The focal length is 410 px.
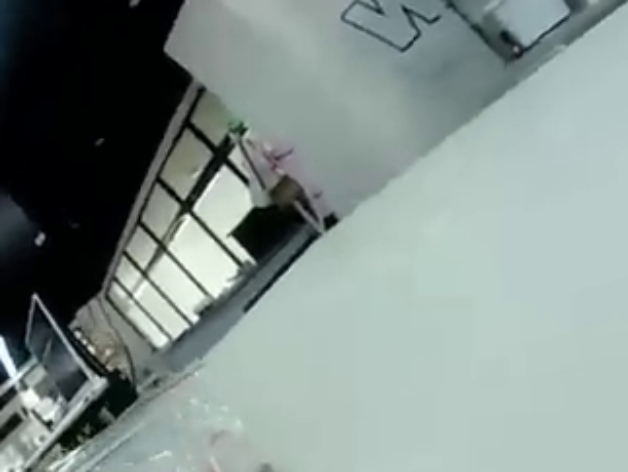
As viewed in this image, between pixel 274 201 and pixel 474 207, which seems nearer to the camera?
pixel 474 207

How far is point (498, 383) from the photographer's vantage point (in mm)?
157

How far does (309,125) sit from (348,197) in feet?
1.857

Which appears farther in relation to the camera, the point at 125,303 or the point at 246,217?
the point at 125,303

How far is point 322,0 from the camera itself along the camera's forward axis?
8.127 feet

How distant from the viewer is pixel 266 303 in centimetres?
97.9

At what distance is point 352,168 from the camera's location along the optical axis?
9.227ft

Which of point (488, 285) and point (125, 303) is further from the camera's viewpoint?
point (125, 303)

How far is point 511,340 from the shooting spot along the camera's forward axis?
17.6 centimetres

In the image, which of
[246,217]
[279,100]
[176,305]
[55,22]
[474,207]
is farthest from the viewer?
[176,305]

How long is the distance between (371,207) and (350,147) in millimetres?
1819

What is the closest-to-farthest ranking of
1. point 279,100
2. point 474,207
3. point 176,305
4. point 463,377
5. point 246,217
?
point 463,377
point 474,207
point 279,100
point 246,217
point 176,305

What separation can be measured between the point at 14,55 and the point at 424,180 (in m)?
2.518

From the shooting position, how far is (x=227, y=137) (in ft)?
12.760

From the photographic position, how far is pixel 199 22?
8.798ft

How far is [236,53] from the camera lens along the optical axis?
106.67 inches

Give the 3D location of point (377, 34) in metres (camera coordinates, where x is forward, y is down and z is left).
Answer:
(2.484, -1.338, -0.476)

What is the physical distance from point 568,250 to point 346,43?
8.849ft

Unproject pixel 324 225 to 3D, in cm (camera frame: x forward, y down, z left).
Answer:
(302.8, -7.9, -8.1)

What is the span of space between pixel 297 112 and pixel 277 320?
2.333 metres

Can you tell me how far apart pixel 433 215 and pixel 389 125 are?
2.296 metres

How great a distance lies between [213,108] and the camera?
3.780 metres

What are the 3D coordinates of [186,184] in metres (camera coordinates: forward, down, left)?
(4.374, -0.597, 1.378)
